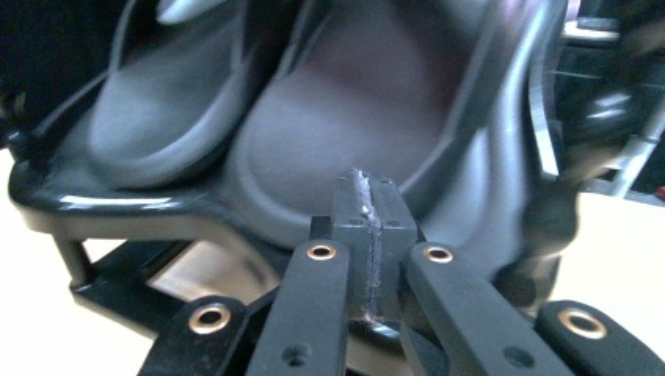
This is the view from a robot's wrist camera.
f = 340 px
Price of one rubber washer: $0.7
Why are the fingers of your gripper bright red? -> They aren't red; they're black or dark grey.
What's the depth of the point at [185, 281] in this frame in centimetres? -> 26.1 centimeters
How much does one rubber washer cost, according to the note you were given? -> One rubber washer costs $0.7.
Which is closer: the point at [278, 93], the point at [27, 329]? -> the point at [278, 93]
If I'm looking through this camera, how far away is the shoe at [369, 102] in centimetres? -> 17.6 centimeters
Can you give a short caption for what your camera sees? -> A gripper with its jaws together in front of dark, shoe-like items on a glossy black rack.
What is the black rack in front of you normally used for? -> Holding or storing items
